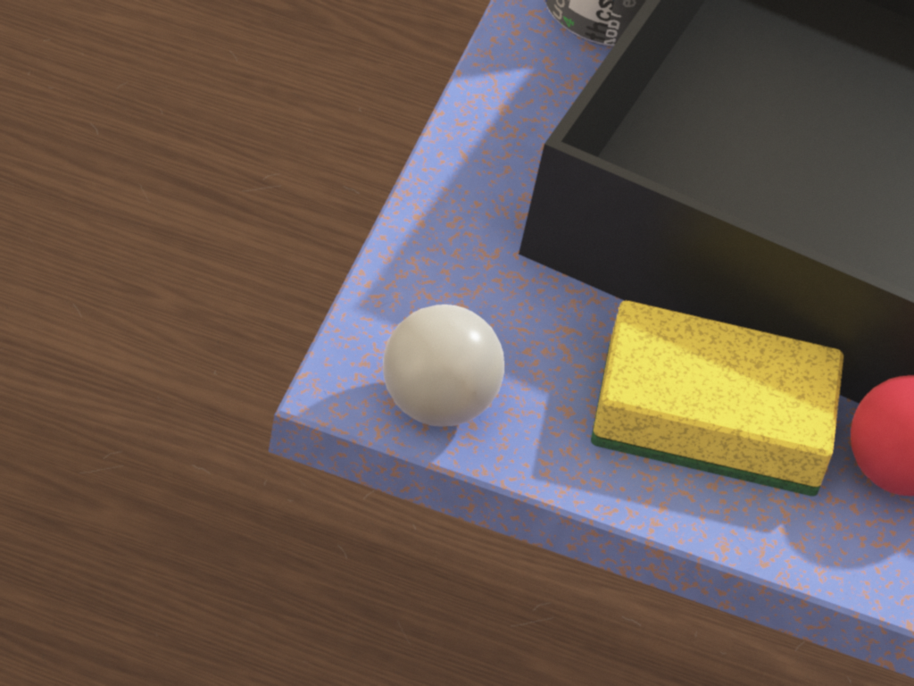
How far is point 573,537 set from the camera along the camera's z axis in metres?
1.413

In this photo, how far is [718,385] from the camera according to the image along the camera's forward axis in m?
1.432

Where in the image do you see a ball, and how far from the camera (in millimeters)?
[443,365], 1390 millimeters

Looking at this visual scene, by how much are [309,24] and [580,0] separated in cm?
123.5

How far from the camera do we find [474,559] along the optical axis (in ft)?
7.917

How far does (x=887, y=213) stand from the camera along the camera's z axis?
62.15 inches

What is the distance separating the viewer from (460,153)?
5.134 feet

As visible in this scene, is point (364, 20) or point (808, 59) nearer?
point (808, 59)

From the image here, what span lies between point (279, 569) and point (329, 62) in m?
0.609

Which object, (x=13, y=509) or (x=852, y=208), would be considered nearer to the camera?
(x=852, y=208)

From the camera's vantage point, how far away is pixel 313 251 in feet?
8.619

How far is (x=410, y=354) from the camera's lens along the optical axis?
1.395 meters

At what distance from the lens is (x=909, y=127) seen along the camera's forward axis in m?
1.629

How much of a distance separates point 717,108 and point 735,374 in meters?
0.225

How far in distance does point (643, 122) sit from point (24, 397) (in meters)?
0.983

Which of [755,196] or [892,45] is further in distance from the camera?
[892,45]

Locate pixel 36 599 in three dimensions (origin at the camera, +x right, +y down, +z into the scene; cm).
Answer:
(-32.1, 19.6, 231.8)

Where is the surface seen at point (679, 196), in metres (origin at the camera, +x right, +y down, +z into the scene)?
(0.106, -0.070, 1.454)
